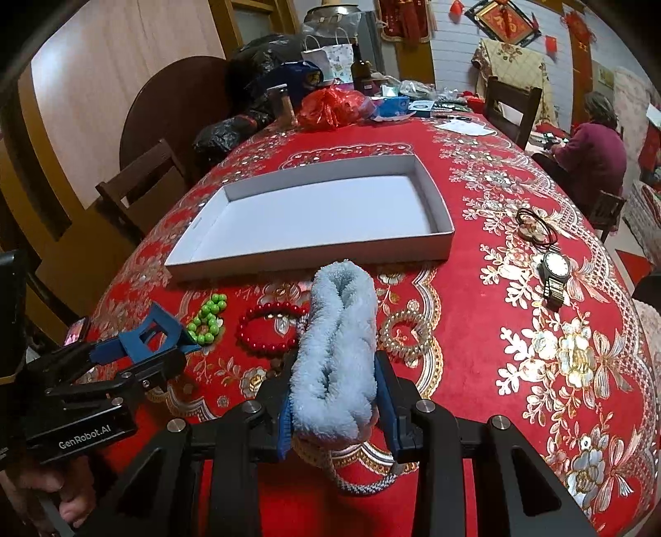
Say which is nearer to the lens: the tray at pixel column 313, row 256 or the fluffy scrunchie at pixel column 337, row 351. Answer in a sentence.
Of the tray at pixel column 313, row 256 and the fluffy scrunchie at pixel column 337, row 351, the shallower in depth is the fluffy scrunchie.
